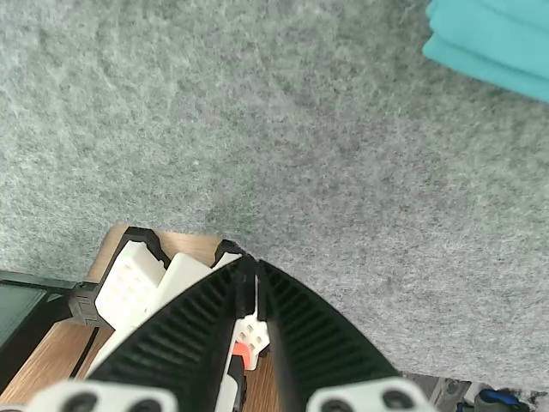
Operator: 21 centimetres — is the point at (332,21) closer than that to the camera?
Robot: yes
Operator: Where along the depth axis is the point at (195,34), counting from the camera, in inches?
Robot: 5.9 inches
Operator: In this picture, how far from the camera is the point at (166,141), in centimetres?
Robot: 17.9 centimetres
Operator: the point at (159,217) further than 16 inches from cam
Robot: no
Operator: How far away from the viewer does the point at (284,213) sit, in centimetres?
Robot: 19.3 centimetres
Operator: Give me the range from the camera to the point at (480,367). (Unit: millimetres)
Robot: 237 millimetres
